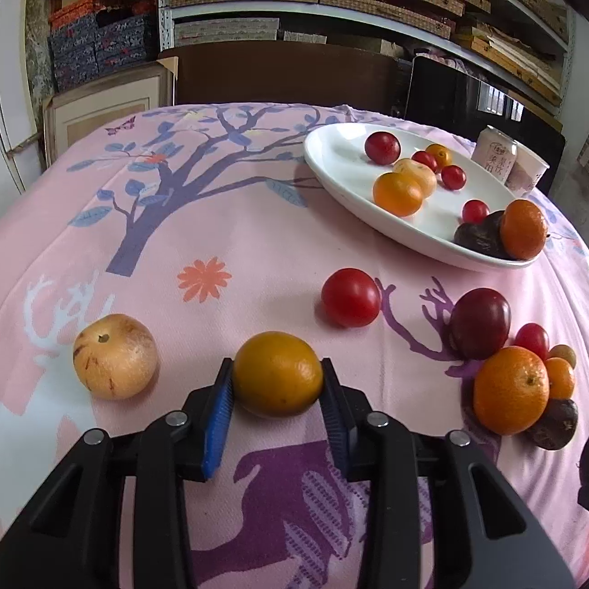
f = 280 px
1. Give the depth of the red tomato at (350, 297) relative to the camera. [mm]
130 mm
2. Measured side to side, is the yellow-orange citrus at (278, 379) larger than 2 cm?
yes
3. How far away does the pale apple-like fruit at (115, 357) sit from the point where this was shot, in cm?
9.9 cm
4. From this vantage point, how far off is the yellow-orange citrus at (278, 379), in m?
0.096 m
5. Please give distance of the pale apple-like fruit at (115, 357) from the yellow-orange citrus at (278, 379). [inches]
2.6 in
